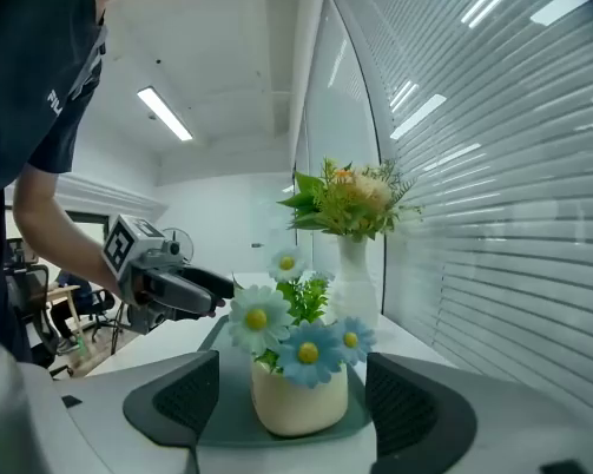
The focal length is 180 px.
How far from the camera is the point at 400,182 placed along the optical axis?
0.353 meters

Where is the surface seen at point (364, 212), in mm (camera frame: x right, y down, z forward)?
(96, -36, 246)

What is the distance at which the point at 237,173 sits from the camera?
2833 mm

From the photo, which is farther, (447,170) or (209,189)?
(209,189)

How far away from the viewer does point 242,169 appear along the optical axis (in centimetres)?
283.8

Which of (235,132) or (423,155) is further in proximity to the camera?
(235,132)

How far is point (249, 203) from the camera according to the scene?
2.832m

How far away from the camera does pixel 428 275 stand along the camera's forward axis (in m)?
0.286

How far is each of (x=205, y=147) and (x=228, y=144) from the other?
15.78 inches

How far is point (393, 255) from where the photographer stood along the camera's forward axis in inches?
15.93

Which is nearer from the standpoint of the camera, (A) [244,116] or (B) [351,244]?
(B) [351,244]

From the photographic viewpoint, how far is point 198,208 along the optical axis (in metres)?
2.803

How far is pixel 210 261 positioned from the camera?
2810 mm

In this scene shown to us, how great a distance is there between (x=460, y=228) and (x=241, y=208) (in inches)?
113.29

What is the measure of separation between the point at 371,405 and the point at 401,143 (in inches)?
16.84

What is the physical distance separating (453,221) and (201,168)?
3378 millimetres

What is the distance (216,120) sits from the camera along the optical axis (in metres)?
2.525

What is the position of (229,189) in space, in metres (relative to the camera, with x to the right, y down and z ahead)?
(-1.079, -0.792, 2.825)

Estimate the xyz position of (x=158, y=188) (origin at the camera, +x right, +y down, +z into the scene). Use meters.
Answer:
(-2.455, -0.958, 2.786)

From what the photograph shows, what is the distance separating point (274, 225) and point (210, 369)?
2.802 meters

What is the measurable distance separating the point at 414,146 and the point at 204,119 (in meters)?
3.177
